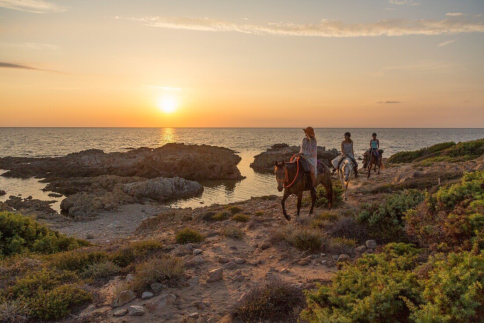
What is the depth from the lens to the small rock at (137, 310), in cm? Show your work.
Opposite edges: (128, 310), (145, 310)
Real size across the line of sight ≈ 30.3 cm
Size in pixels = 145 - 128 = 17 px
Focal length ≈ 260 px
Depth = focal length × real size / size in pixels = 260 × 30.3 / 17 = 463.4 cm
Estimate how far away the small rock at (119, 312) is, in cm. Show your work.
Opposite edges: (112, 315), (128, 310)
Real size across the line of sight ≈ 29.8 cm
Size in pixels = √((128 - 112)² + (315 - 310)²) = 17 px
Depth = focal length × real size / size in pixels = 260 × 29.8 / 17 = 455.8 cm
